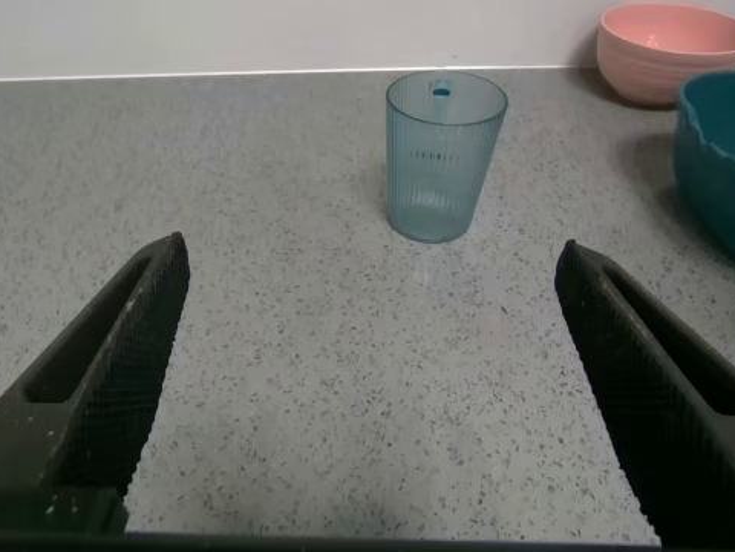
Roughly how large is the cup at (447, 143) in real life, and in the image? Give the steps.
Actual span ≈ 13.1 cm
Edges: (447, 71), (447, 241)
Apparent span = 241 − 71 = 170 px
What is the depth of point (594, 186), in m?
0.45
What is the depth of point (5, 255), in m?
0.40
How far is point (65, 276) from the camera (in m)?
0.38
